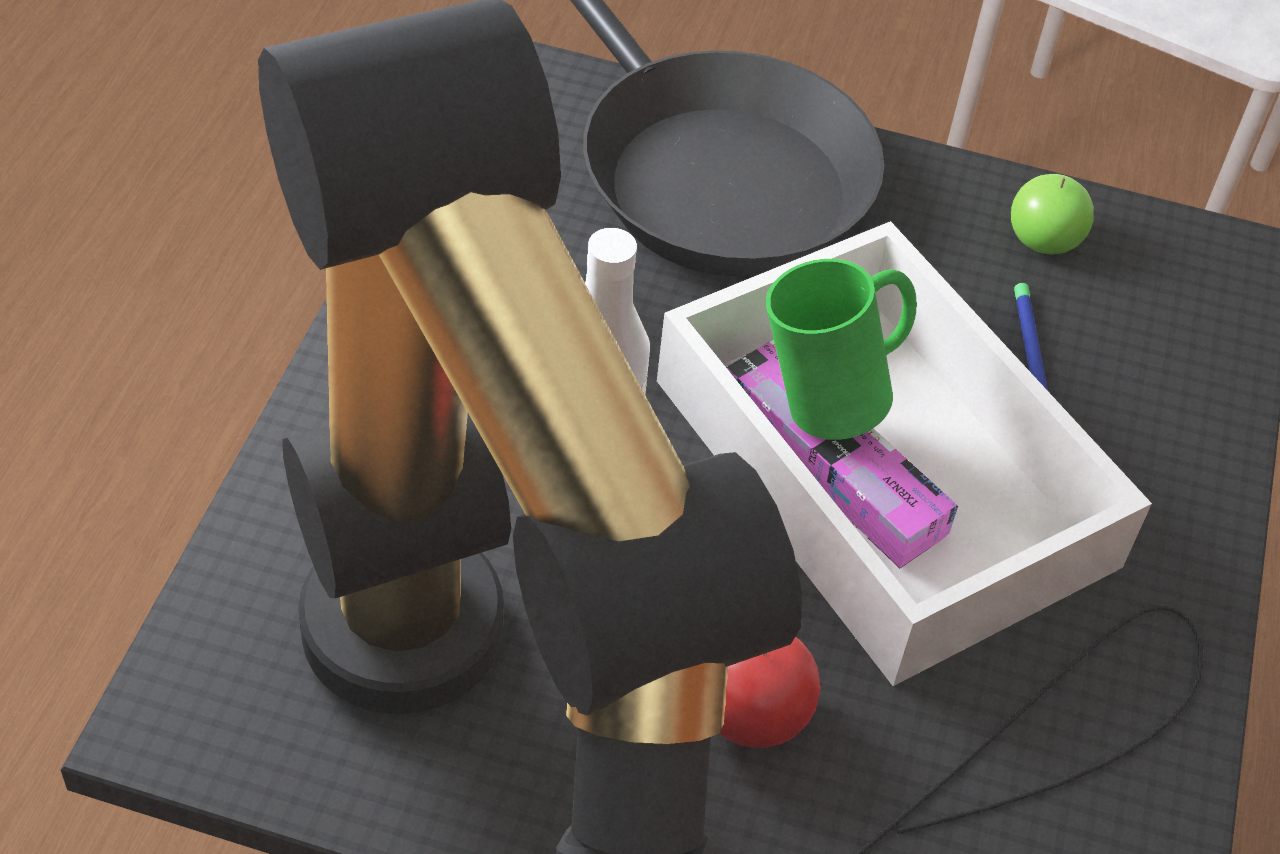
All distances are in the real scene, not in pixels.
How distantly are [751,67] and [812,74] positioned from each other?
52 mm

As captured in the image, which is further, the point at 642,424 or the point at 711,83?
the point at 711,83

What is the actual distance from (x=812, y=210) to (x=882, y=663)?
429mm

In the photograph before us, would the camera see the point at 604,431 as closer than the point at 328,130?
No

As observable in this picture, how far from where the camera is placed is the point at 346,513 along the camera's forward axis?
110.1 centimetres

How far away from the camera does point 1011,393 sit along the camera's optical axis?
137.0cm

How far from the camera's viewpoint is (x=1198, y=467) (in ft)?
4.634

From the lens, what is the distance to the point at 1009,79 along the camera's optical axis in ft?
10.270

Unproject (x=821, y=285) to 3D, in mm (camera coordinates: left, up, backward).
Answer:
(-125, 98, -1331)

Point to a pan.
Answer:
[727,154]

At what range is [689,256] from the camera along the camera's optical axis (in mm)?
1472

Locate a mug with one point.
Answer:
(839, 358)

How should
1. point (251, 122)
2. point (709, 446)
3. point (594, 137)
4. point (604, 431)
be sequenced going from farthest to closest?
point (251, 122), point (594, 137), point (709, 446), point (604, 431)

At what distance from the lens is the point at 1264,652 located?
2454mm

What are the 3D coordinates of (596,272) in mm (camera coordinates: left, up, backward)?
(27, 96, -1195)

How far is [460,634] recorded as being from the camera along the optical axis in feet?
4.060

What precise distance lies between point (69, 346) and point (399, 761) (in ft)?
5.217

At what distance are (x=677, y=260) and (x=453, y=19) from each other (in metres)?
0.651

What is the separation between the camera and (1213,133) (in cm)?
308.0
